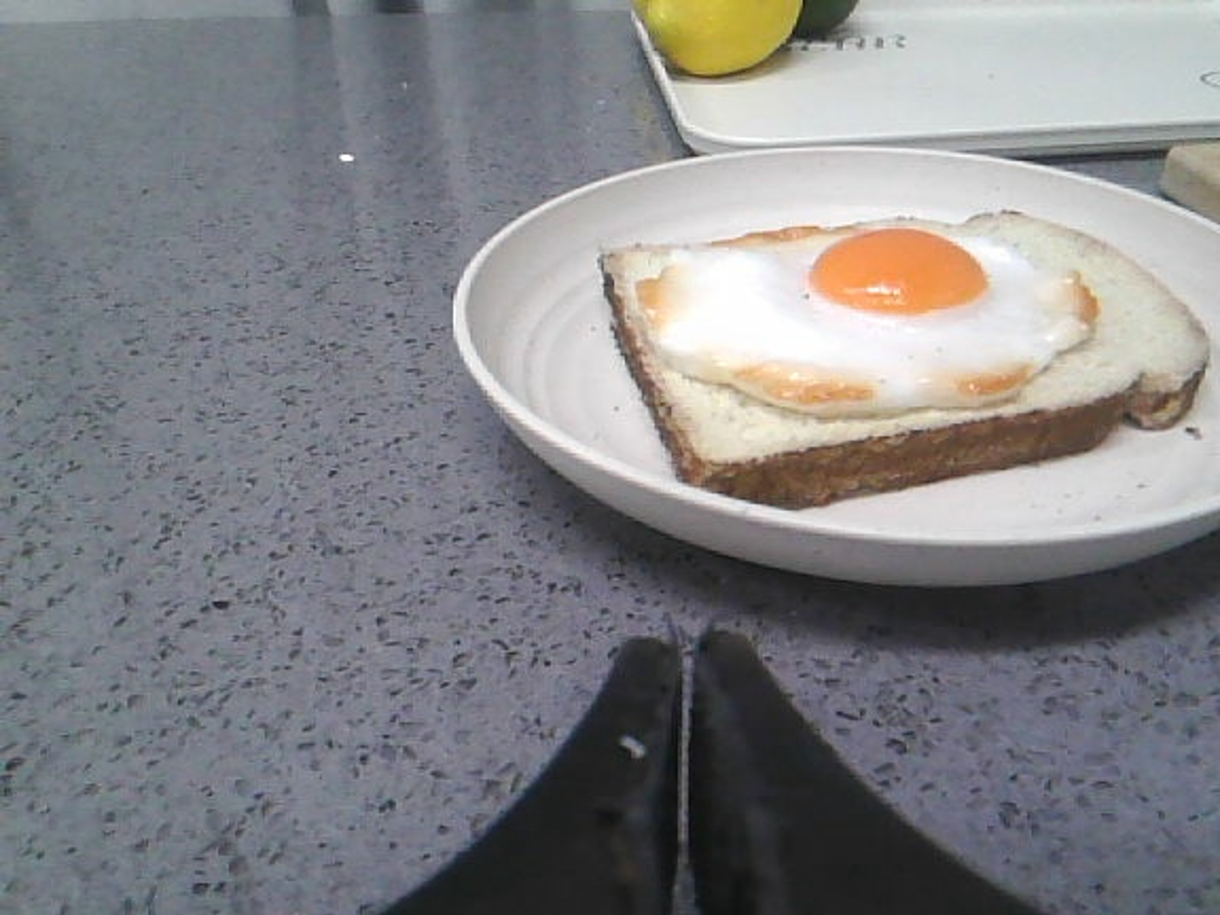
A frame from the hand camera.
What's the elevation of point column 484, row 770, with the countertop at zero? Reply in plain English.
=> It's 0 mm up.
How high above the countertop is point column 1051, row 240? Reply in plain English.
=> It's 21 mm up.
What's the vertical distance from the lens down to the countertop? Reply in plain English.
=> It's 132 mm up.
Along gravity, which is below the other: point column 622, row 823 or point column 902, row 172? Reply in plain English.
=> It's point column 902, row 172.
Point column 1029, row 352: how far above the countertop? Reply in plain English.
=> Its height is 21 mm.
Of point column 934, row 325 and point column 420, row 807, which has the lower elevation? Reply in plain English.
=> It's point column 420, row 807.
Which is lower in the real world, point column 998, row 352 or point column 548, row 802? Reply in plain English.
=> It's point column 998, row 352.
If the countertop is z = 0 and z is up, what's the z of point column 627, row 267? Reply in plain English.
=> Its height is 20 mm.
